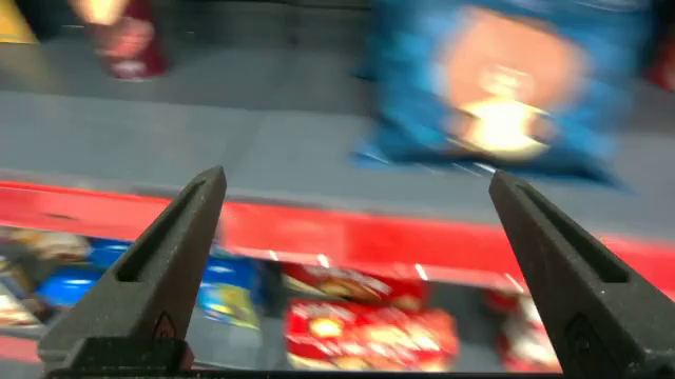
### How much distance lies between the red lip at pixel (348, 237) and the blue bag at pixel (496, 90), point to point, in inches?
I get 6.7 inches.

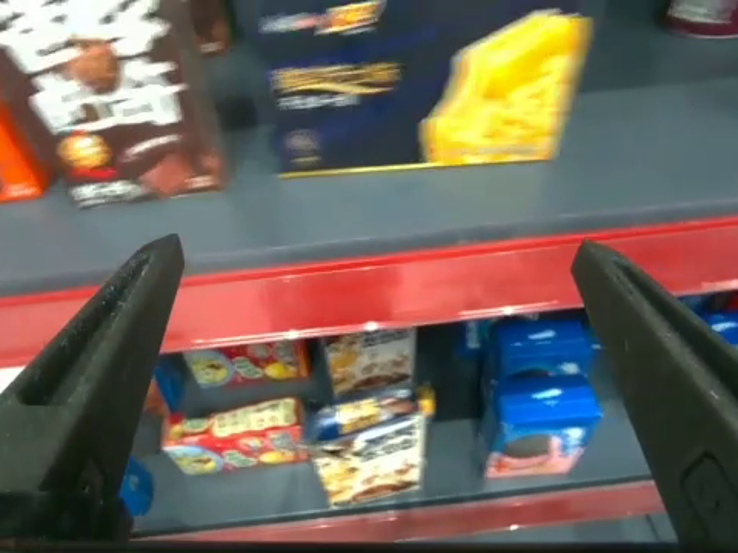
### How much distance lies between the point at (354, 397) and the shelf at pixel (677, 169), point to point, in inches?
I get 12.2 inches.

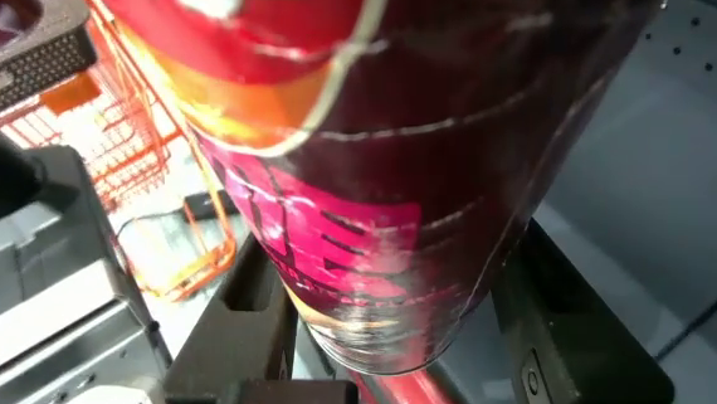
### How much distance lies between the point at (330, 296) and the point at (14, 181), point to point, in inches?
I get 20.0 inches.

